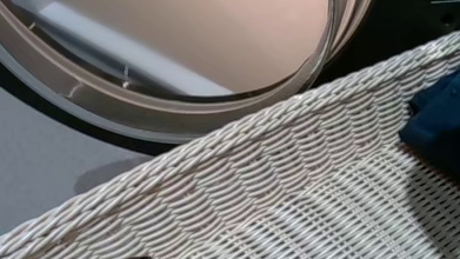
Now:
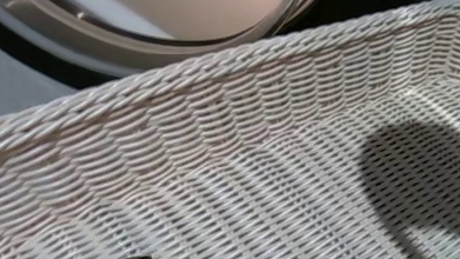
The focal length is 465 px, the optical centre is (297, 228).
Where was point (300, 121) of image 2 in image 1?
[339, 164]
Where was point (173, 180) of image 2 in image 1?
[223, 235]
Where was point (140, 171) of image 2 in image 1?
[193, 230]
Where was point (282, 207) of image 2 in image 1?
[324, 248]
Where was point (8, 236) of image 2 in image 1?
out of view
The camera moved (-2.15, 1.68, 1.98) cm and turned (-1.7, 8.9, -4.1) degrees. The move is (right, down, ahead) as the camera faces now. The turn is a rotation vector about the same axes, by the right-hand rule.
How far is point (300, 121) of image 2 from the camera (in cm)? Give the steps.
Match in image 1: (339, 164)
Lens distortion: small
Corrected for the turn = (339, 164) rotated by (1.7, -8.9, 4.1) degrees = (272, 151)
Disparity in y = 151 − 121 = 30 px
Pixels from centre = 151 − 228 = -77 px
Depth = (focal length × move down − pixels from centre × move ahead) / disparity = (465 × 1.68 − (-77) × 1.98) / 30 = (781.2 − (-152.46)) / 30 = 933.66 / 30 = 31.1 cm
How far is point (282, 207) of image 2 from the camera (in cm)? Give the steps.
Match in image 1: (324, 248)
Lens distortion: small
Corrected for the turn = (324, 248) rotated by (1.7, -8.9, 4.1) degrees = (251, 234)
Disparity in x = 251 − 282 = -31 px
Pixels from centre = 251 − 297 = -46 px
Depth = (focal length × move right − pixels from centre × move ahead) / disparity = (465 × (-2.15) − (-46) × 1.98) / (-31) = (-999.75 − (-91.08)) / (-31) = -908.67 / (-31) = 29.3 cm
